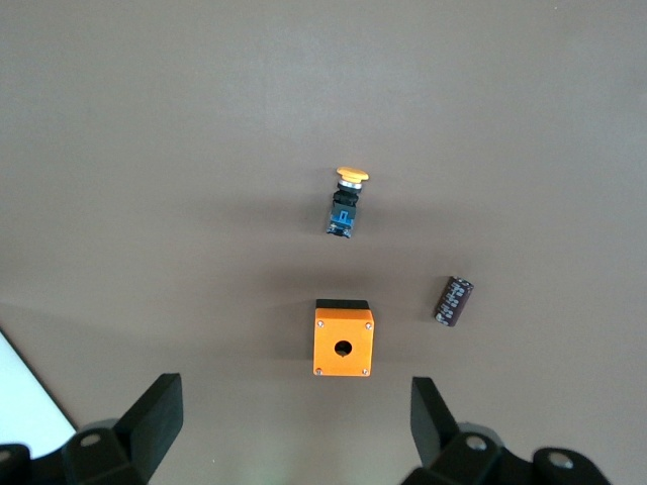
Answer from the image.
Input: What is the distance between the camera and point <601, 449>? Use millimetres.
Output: 605 millimetres.
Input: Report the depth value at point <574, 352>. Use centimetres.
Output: 56.0 centimetres.
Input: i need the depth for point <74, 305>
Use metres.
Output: 0.534 metres.
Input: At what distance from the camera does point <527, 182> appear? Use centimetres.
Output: 49.5 centimetres.
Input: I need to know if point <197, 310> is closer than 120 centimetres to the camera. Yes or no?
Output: Yes.
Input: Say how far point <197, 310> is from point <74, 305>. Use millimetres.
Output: 170 millimetres.
